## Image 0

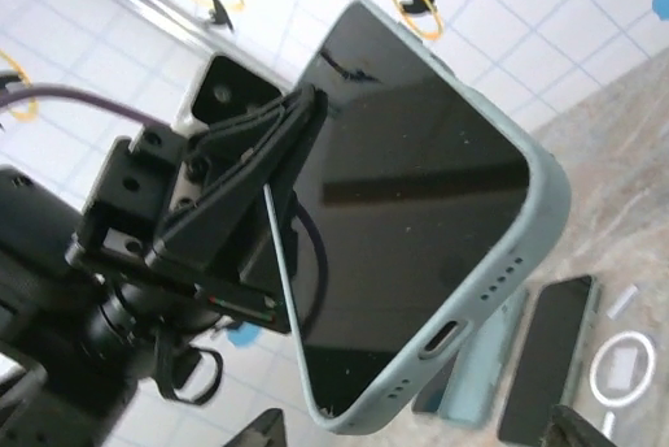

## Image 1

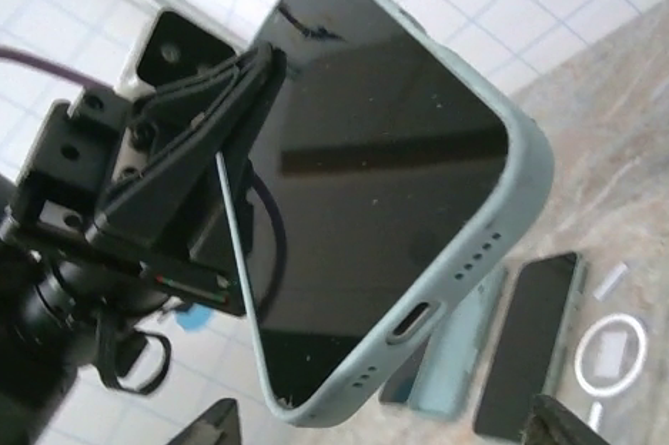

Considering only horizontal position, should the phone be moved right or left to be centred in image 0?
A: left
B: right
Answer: A
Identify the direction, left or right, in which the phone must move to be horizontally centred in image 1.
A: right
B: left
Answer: B
